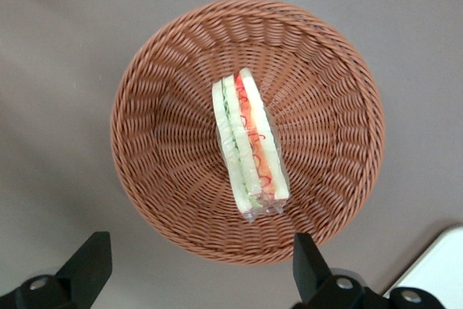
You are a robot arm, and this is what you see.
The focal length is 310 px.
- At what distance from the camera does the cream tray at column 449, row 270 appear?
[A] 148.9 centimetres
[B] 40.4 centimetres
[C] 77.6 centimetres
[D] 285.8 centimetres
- [B]
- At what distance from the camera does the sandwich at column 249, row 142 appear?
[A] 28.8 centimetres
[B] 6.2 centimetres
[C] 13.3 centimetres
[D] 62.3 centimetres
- [A]
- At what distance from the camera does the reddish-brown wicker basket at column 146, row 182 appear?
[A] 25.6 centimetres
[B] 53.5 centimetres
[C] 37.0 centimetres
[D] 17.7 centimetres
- [C]
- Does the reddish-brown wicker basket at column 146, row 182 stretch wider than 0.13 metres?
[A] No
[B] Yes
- [B]
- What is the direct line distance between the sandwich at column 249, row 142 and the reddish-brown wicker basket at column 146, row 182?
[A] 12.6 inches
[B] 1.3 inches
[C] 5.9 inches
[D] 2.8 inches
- [C]
